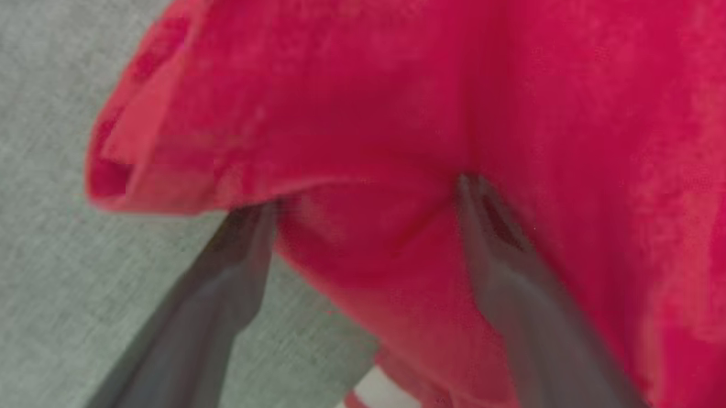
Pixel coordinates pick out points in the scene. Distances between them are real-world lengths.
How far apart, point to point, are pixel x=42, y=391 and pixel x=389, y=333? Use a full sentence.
The estimated distance from pixel x=389, y=333 to pixel x=42, y=391 is 3.6 inches.
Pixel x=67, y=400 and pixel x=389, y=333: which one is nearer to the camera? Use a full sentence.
For pixel x=67, y=400 versus pixel x=389, y=333, closer to the camera is pixel x=389, y=333.
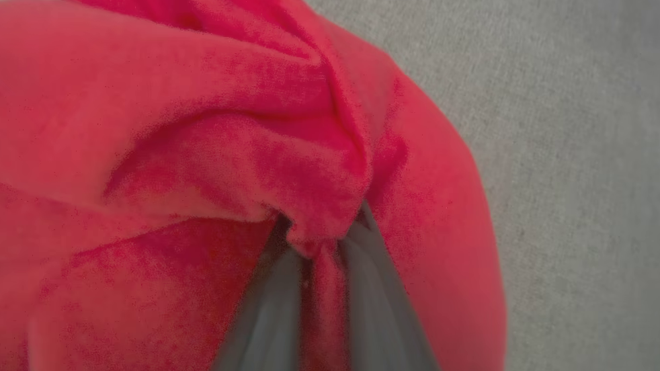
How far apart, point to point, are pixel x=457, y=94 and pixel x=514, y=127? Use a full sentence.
The estimated distance from pixel x=514, y=127 to pixel x=457, y=94 is 1.3 inches.
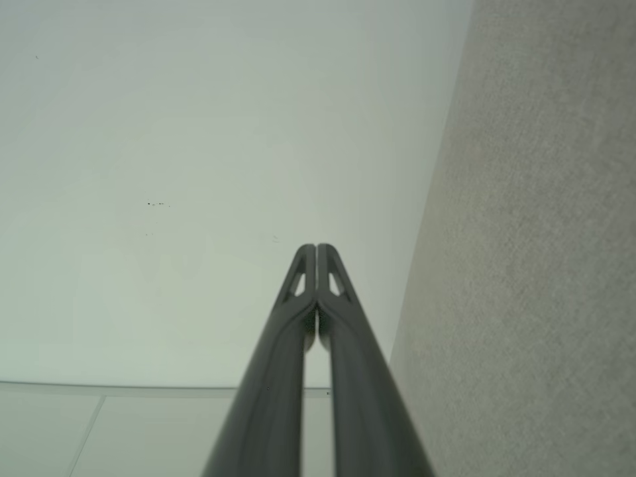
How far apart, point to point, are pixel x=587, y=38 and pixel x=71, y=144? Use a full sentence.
The estimated distance from pixel x=71, y=144 to pixel x=587, y=38 is 28.8 inches.
